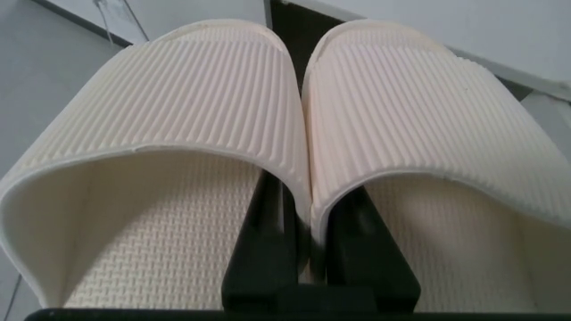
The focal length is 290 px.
Measured from the camera, the surface at (49, 111) is 4.1 feet away.
